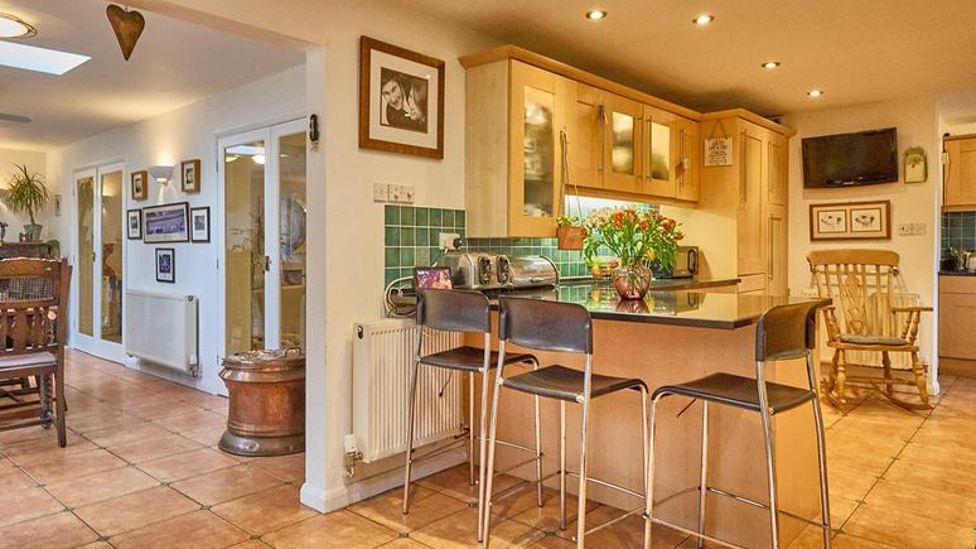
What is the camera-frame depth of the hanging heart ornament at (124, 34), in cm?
250.0
